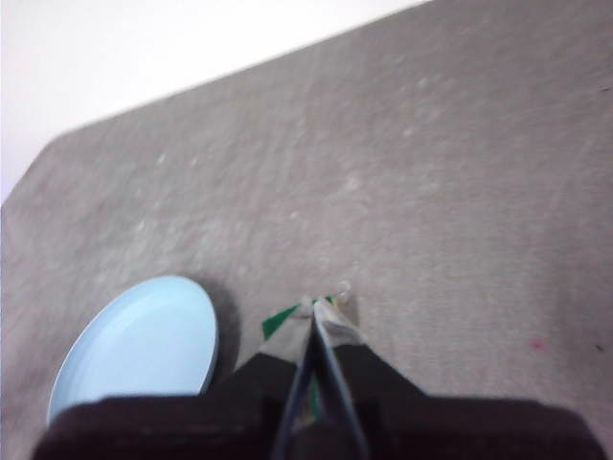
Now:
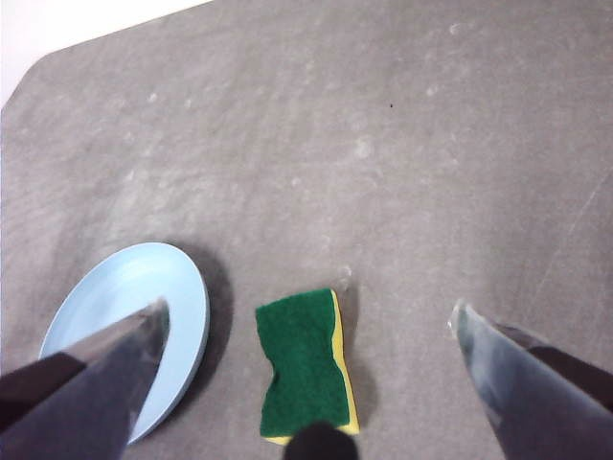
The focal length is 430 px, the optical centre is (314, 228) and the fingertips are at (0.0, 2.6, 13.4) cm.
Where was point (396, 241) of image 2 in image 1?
[388, 256]
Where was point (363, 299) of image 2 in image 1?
[362, 308]
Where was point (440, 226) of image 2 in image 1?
[426, 239]
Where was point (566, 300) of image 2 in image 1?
[544, 289]
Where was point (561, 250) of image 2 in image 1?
[535, 247]
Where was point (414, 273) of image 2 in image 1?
[406, 281]
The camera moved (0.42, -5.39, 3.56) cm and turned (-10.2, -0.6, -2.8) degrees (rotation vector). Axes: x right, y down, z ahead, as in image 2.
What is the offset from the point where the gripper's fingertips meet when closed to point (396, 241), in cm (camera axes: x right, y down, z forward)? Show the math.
In image 1: (388, 256)
Lens distortion: small
Without the rotation = (388, 256) rotated by (10.2, 0.6, 2.8) degrees = (393, 183)
Shift in y = 183 - 241 = -58 px
Pixels from centre = 183 - 228 = -45 px
Depth = (focal length · move down - pixels from centre · move ahead) / shift = (430 · (-5.39) - (-45) · 3.56) / (-58) = (-2317.7 - (-160.2)) / (-58) = -2157.5 / (-58) = 37.2 cm
Right of the camera = (x - centre x) · depth / focal length = (396 - 314) · 37.2 / 430 = 7.1 cm
Down from the camera = (y - centre y) · depth / focal length = (241 - 228) · 37.2 / 430 = 1.1 cm
From the fingertips = (right, down, depth) - fingertips = (7.1, 1.1, 37.2) - (0.0, 2.6, 13.4) = (7.1, -1.5, 23.8) cm
Between the fingers? no
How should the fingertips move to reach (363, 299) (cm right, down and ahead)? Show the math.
In image 1: (362, 308)
Lens distortion: small
Without the rotation = (362, 308) rotated by (10.2, 0.6, 2.8) degrees = (364, 233)
Shift in y = 233 - 299 = -66 px
Pixels from centre = 233 - 228 = 5 px
Depth = (focal length · move down - pixels from centre · move ahead) / shift = (430 · (-5.39) - 5 · 3.56) / (-66) = (-2317.7 - 17.8) / (-66) = -2335.5 / (-66) = 35.4 cm
Right of the camera = (x - centre x) · depth / focal length = (363 - 314) · 35.4 / 430 = 4.0 cm
Down from the camera = (y - centre y) · depth / focal length = (299 - 228) · 35.4 / 430 = 5.8 cm
From the fingertips = (right, down, depth) - fingertips = (4.0, 5.8, 35.4) - (0.0, 2.6, 13.4) = (4.0, 3.2, 22.0) cm
Between the fingers? no
